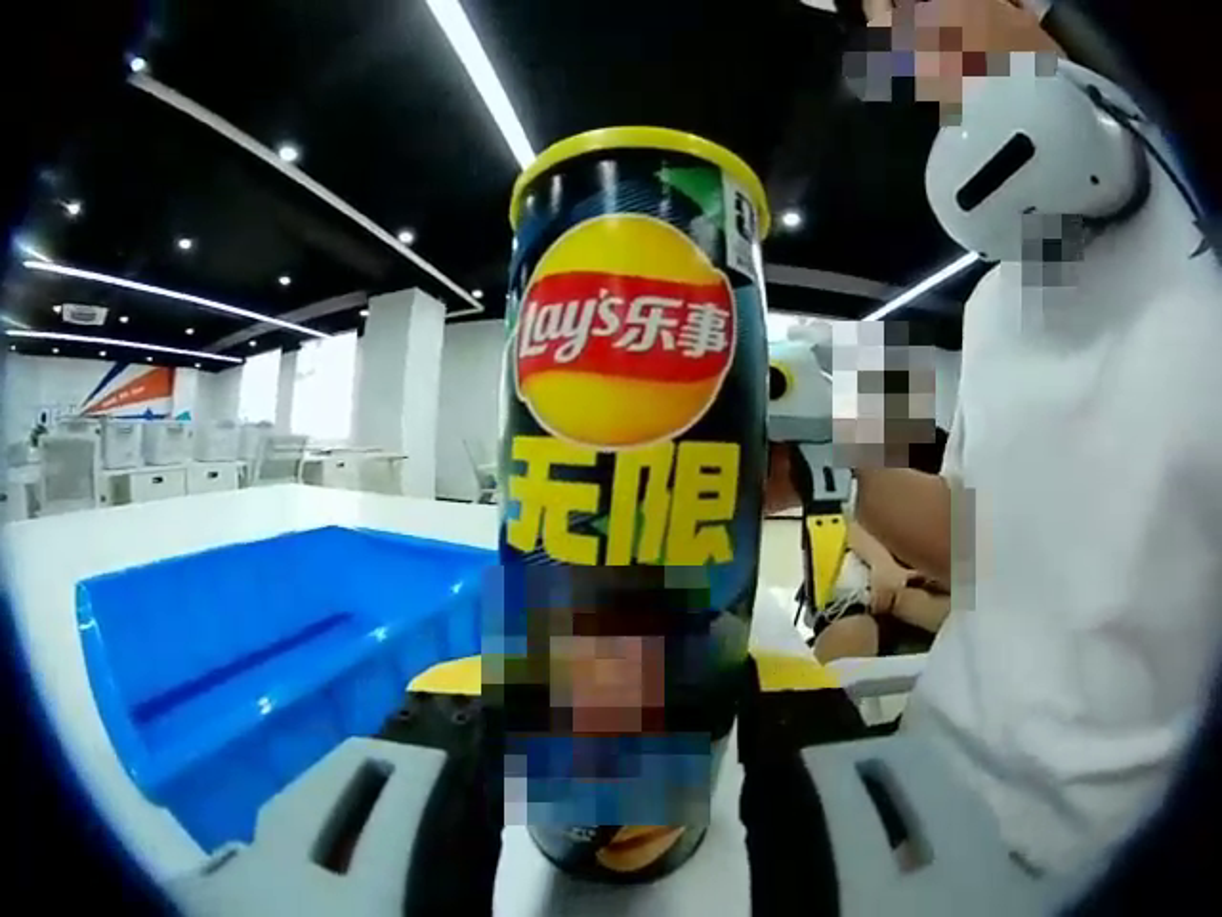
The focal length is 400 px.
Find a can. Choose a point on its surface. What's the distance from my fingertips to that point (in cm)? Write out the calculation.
Where the fingertips would meet: at (615, 620), depth ≈ 12.4 cm
Can: at (634, 392), depth ≈ 6.6 cm
Forward = object depth - fingertip depth = 6.6 - 12.4 = -5.8 cm
Right of the fingertips ≈ 0.5 cm
Down from the fingertips ≈ -6.2 cm
Total distance = √(forward² + right² + down²) = √((-5.8)² + 0.5² + (-6.2)²) = 8.5 cm
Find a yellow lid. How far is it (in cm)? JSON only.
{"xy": [613, 138], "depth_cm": 6.2}
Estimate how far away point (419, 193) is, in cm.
230.4
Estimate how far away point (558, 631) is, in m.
0.070
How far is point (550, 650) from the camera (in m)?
0.070
